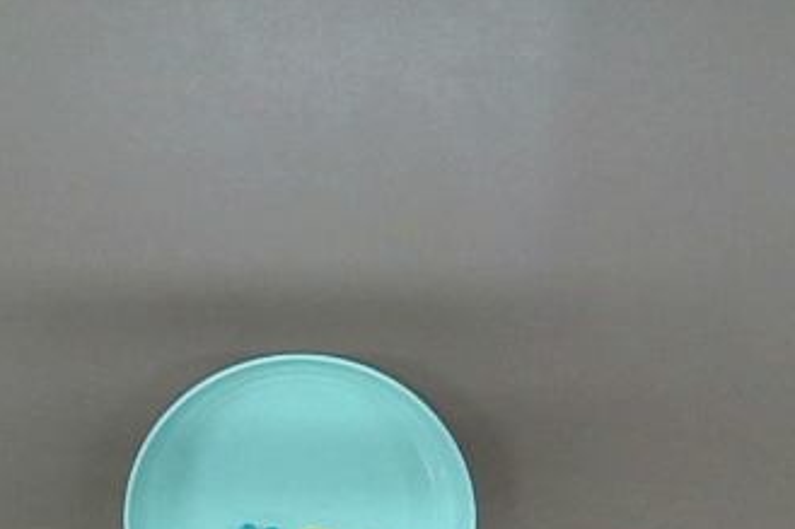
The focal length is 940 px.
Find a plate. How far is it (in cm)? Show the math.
Pixel: (300, 498)
Edge pixels: (124, 520), (474, 520)
Size in pixels = 474 − 124 = 350 px
True size ≈ 19.8 cm
Depth = focal length × true size ÷ size in pixels = 940 × 19.8 ÷ 350 = 53.2 cm
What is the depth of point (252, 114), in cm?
51.7
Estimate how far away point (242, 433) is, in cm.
54.0
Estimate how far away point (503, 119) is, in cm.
52.1
